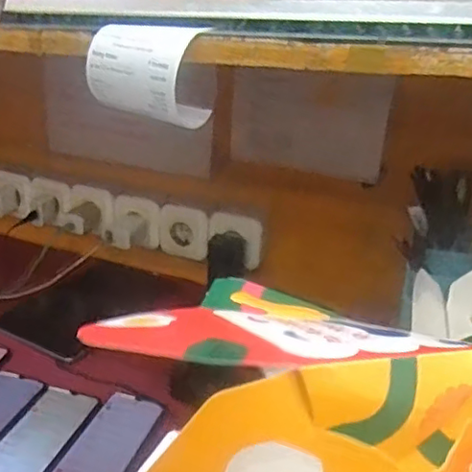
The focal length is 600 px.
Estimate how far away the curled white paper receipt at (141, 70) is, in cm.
44.4
